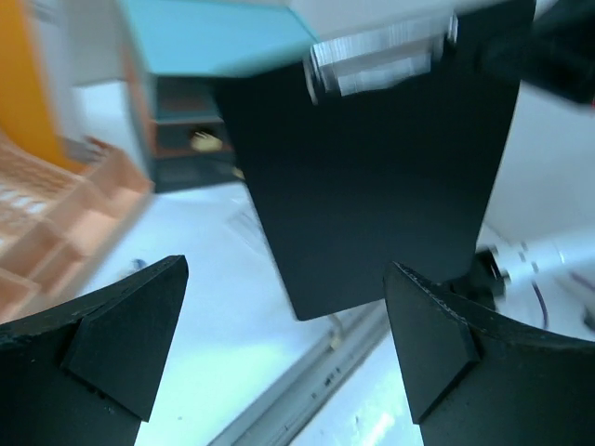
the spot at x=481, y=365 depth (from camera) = 2.8 inches.
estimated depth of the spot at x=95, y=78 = 30.2 inches.
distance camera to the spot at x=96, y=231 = 21.1 inches.
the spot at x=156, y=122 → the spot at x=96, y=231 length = 7.3 inches.
